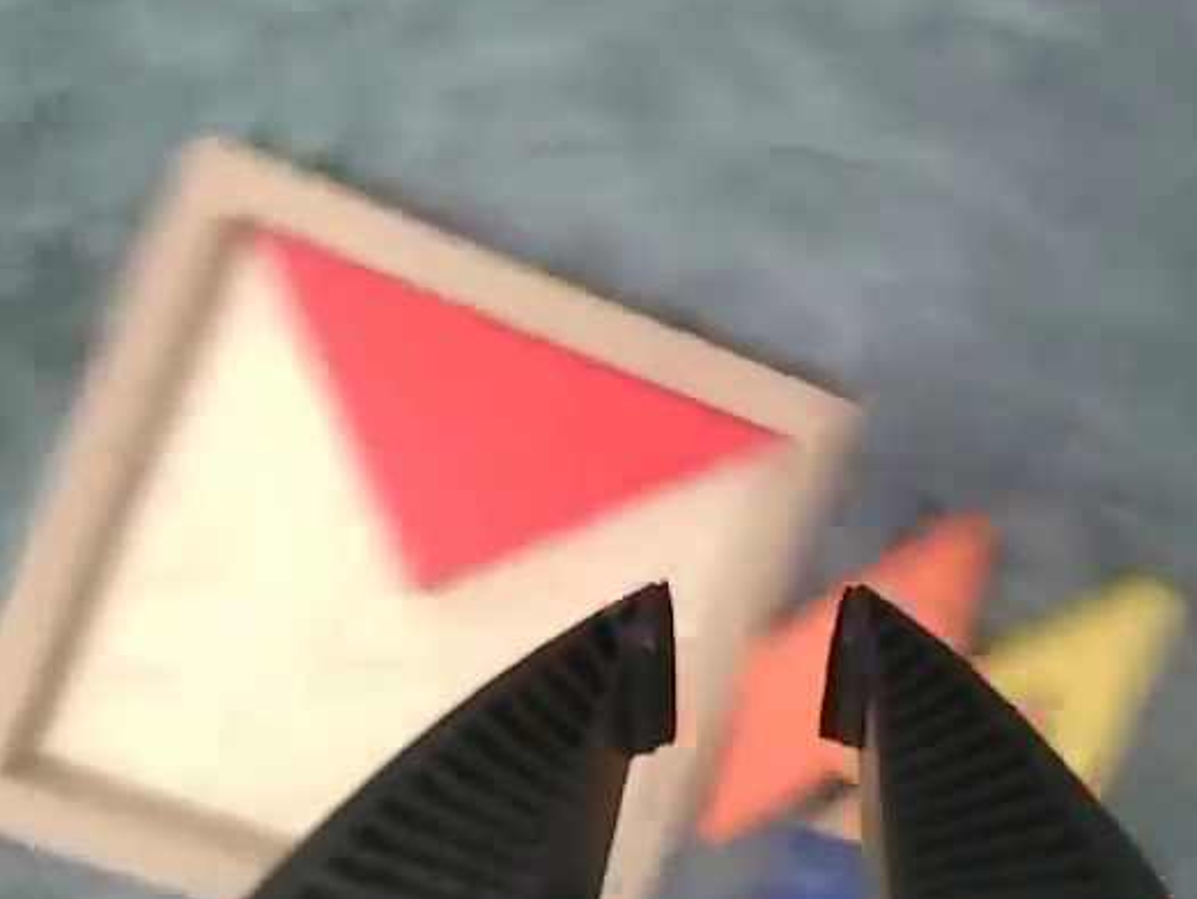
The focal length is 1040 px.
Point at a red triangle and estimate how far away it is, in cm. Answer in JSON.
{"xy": [499, 440], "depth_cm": 17.8}
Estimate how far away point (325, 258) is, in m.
0.175
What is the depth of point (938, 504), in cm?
19.4
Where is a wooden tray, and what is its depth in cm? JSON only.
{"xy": [240, 619], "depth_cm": 18.6}
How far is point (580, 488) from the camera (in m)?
0.179
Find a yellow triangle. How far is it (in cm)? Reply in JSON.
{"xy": [1083, 670], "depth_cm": 18.8}
